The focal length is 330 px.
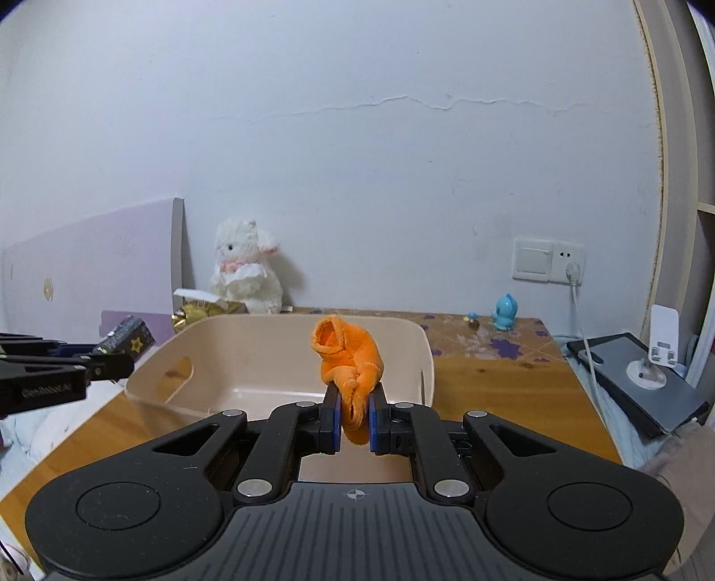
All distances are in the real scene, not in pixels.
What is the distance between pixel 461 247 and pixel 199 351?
20.83 inches

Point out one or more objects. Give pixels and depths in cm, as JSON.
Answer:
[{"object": "small blue figurine", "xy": [505, 313], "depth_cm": 61.1}, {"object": "bunched orange cloth", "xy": [349, 358], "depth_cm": 14.3}, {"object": "wall socket", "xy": [565, 261], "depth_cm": 61.4}, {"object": "wooden table", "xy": [492, 385], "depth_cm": 46.0}]

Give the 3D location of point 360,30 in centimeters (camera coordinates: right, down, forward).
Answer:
(0.8, -59.8, 51.8)

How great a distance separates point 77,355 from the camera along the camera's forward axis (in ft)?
0.519

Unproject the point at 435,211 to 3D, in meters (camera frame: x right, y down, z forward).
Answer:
(0.160, -0.208, 0.645)

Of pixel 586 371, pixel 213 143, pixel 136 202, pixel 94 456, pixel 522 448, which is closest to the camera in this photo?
pixel 522 448

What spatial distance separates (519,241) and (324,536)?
70.2cm

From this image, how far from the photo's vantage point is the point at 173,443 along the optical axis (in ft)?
0.234

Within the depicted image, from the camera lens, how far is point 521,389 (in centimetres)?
44.0

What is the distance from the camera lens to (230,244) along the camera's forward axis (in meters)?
0.647

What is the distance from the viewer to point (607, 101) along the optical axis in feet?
1.495

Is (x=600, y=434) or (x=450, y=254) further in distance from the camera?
(x=450, y=254)

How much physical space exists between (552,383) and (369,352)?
432 mm

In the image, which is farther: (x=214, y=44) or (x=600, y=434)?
(x=214, y=44)

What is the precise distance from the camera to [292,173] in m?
0.670

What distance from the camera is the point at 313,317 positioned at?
41.6 cm

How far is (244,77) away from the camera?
59.9 centimetres

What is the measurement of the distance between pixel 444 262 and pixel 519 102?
15.19 inches
